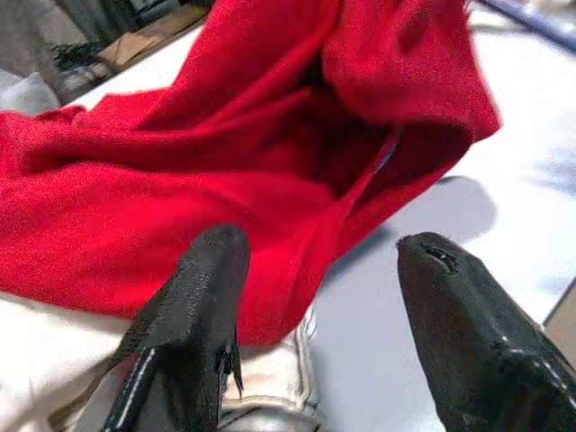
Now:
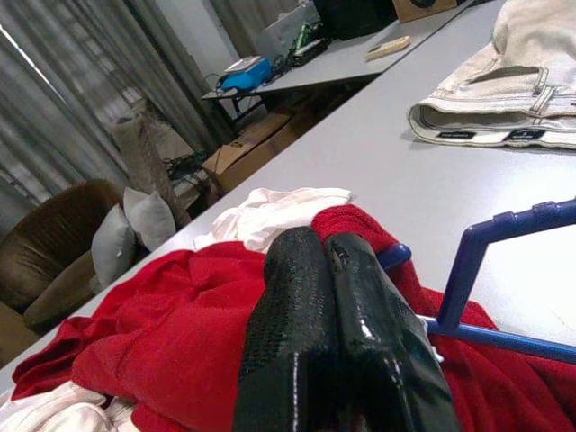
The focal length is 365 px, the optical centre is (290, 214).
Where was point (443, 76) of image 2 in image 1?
out of view
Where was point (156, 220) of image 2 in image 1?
[38, 109]
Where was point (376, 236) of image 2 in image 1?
on the gripper
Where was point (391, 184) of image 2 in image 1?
hidden
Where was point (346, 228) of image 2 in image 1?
on the gripper
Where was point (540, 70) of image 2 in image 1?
out of view
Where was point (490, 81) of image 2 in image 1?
out of view
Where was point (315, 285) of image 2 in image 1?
on the gripper
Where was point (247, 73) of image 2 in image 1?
out of view
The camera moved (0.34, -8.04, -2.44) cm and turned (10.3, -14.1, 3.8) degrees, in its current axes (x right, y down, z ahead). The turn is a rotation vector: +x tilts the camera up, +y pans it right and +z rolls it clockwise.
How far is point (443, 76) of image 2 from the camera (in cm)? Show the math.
Same point in image 1: out of view, so can't triangulate
Estimated depth ≈ 68.0 cm
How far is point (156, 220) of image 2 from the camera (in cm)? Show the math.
Same point in image 1: (38, 109)
Lens distortion: small
Without the rotation = (38, 109) rotated by (-10.3, 14.1, -3.8) degrees = (155, 197)
Shift in y = 197 - 220 = -23 px
Pixels from centre = 197 - 214 = -17 px
Depth = (focal length * move down - pixels from centre * move ahead) / shift = (365 * (-8.04) - (-17) * (-2.44)) / (-23) = (-2934.6 - 41.48) / (-23) = -2976.08 / (-23) = 129.4 cm
